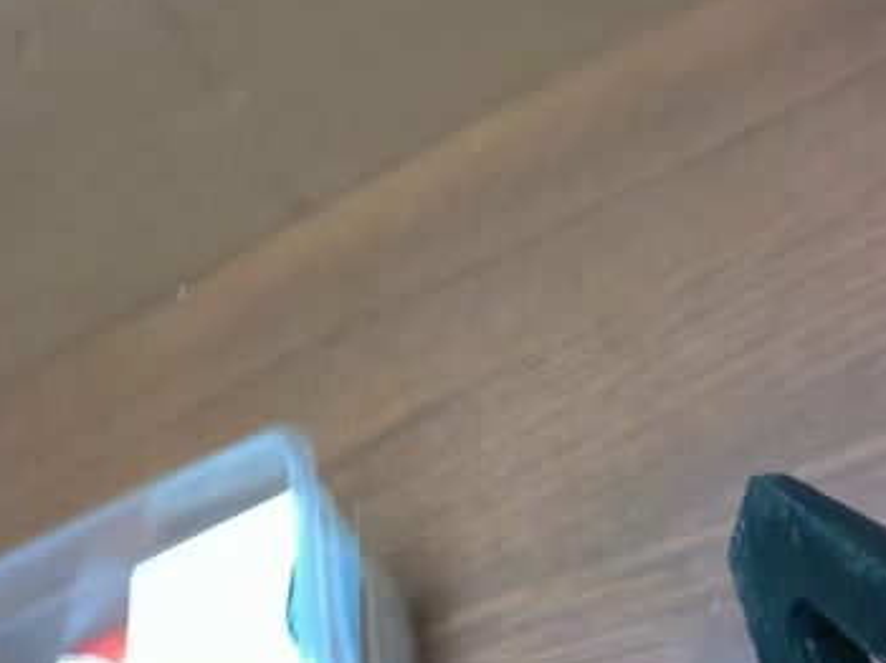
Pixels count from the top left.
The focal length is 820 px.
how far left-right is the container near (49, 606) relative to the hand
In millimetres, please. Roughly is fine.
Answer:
left by 133
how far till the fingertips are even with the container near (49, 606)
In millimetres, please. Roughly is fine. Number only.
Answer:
198
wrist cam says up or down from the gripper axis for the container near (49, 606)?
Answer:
down
